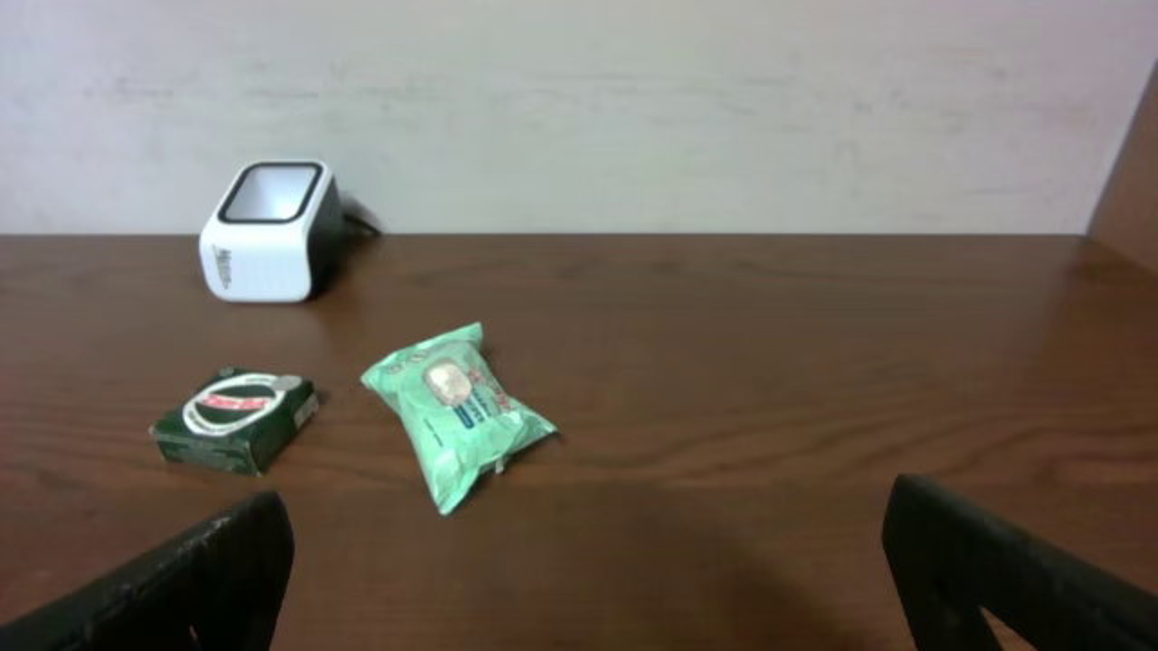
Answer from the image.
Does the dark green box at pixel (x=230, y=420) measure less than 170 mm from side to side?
yes
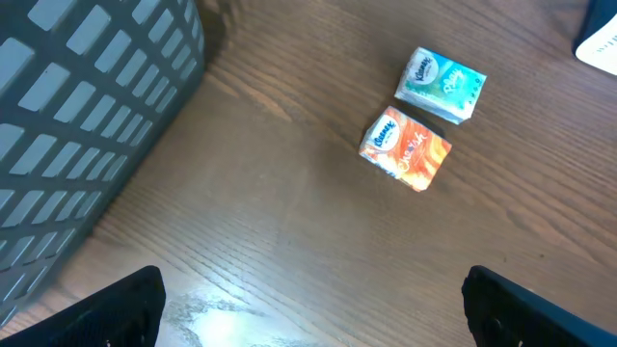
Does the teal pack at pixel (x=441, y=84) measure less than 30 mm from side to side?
no
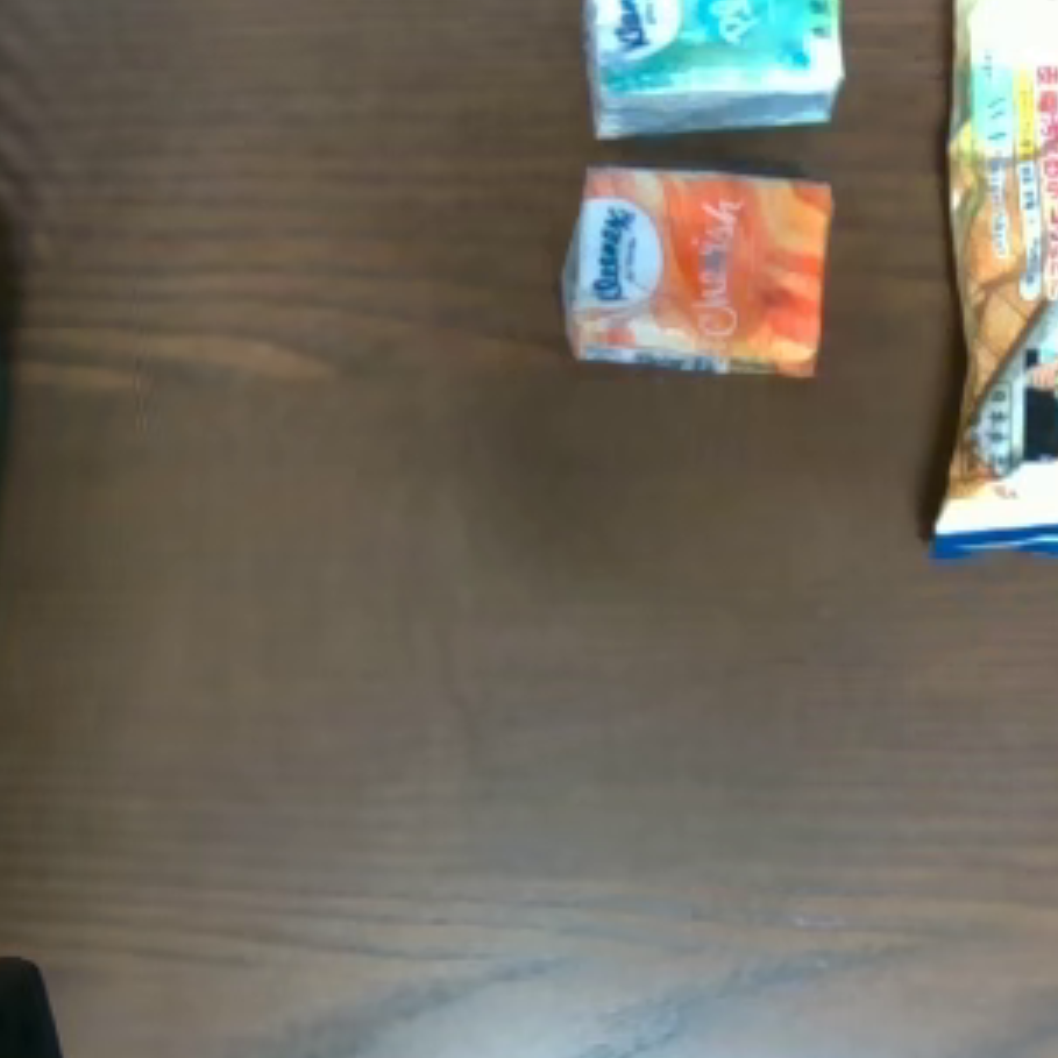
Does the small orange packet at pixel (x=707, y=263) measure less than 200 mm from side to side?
yes
